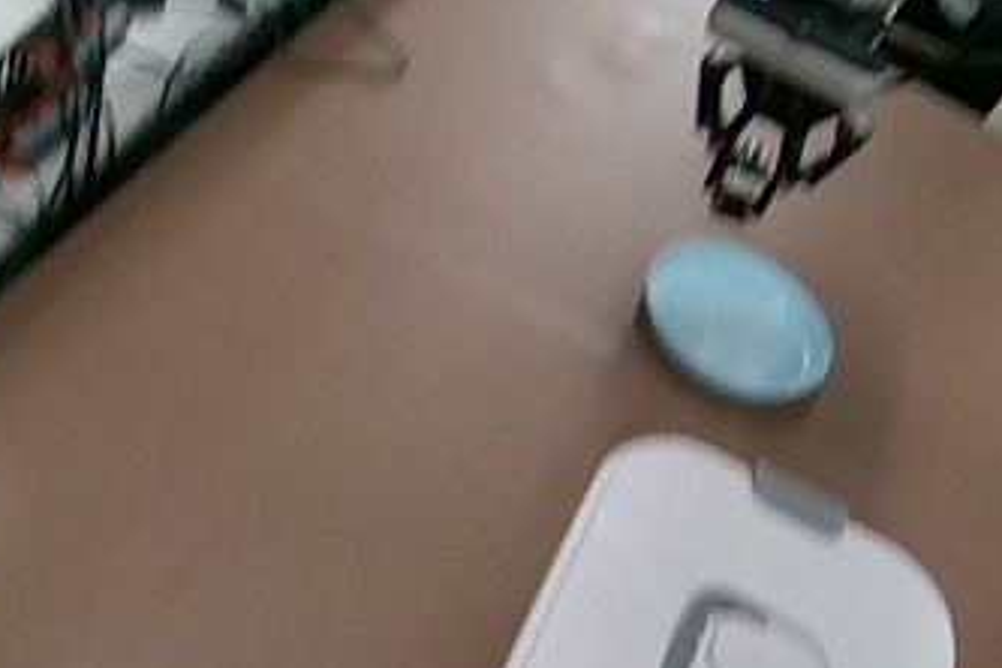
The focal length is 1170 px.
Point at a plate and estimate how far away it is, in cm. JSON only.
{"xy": [735, 320], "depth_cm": 104.6}
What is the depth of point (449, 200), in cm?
105.6
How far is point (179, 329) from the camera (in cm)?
86.9
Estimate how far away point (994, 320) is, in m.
1.204
